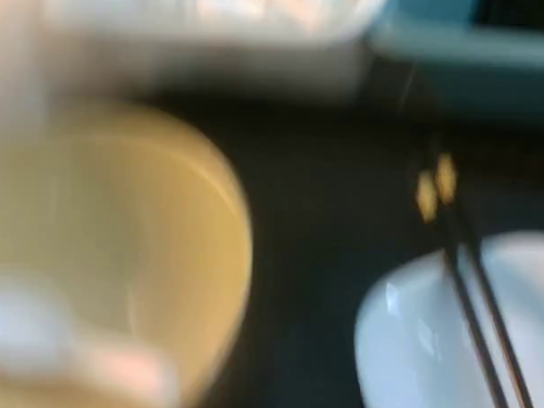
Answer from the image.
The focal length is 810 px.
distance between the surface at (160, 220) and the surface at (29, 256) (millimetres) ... 82
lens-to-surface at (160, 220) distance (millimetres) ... 422
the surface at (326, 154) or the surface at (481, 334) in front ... surface at (481, 334)
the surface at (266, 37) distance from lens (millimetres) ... 458
